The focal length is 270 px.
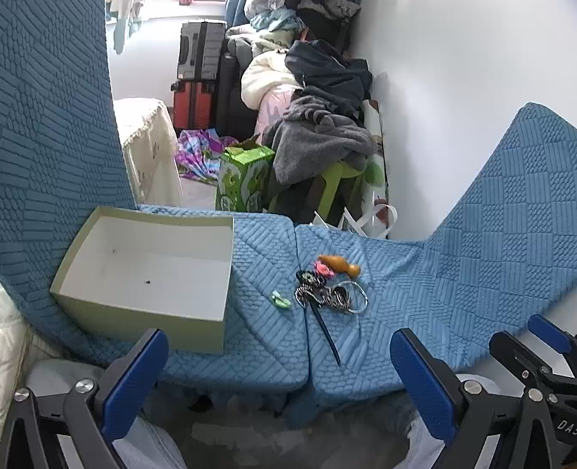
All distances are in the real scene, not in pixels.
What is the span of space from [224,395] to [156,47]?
2.330 meters

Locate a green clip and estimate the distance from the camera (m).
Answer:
(281, 301), 0.420 m

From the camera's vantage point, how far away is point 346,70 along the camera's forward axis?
3.184 feet

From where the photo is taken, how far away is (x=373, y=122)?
1.003 meters

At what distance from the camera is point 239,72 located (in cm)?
130.0

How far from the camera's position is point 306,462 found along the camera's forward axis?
53.1 cm

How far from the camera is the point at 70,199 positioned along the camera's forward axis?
0.925 ft

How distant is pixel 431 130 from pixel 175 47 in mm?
1970

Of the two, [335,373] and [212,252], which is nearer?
[335,373]

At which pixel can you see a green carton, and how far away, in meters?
(245, 177), 0.914 meters

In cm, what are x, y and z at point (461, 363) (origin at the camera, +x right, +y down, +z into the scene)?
(36.3, 25.6, 41.2)

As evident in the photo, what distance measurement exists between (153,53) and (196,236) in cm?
211.0

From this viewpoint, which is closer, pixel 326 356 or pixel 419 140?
pixel 326 356

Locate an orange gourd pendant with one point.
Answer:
(340,265)

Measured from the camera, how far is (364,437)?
61.1cm

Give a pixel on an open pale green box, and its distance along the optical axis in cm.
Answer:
(145,272), 40.6 cm

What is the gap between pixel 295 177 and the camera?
86.0 centimetres

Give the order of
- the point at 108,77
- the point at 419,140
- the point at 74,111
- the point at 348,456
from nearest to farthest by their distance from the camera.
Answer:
the point at 74,111, the point at 108,77, the point at 348,456, the point at 419,140

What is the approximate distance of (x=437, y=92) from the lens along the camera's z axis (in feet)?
2.249

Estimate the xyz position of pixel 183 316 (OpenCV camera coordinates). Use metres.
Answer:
(-0.113, 0.087, 0.258)

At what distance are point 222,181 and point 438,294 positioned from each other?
80.1 cm
